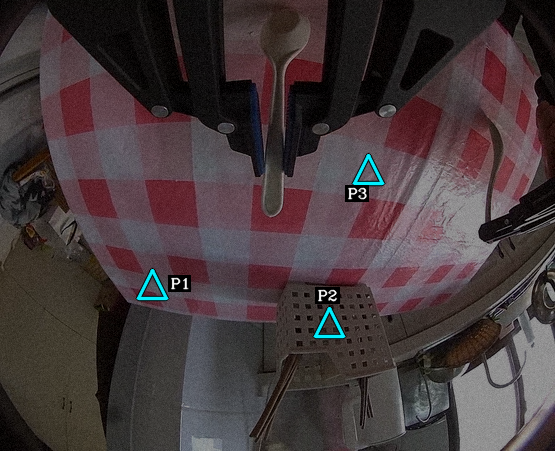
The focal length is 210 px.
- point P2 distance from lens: 25 centimetres.
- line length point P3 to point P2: 19 centimetres.
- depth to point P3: 18 centimetres.
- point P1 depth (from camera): 31 centimetres.
